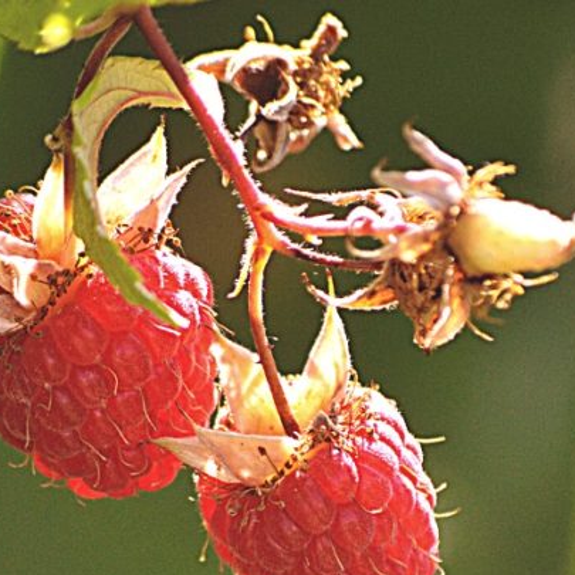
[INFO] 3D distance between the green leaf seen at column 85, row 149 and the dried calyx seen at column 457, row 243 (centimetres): 2.4
